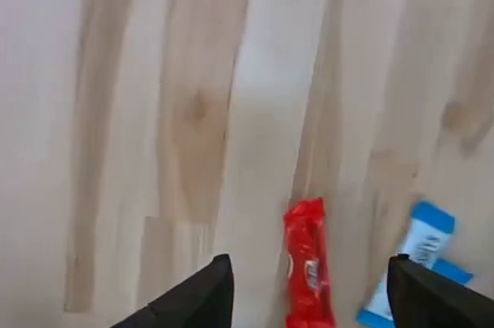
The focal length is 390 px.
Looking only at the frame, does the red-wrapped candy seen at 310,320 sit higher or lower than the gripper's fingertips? lower
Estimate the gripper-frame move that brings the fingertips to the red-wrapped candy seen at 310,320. right 1.1 cm, down 10.0 cm and forward 11.3 cm
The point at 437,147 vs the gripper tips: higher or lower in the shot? higher
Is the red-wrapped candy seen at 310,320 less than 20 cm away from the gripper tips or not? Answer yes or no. yes
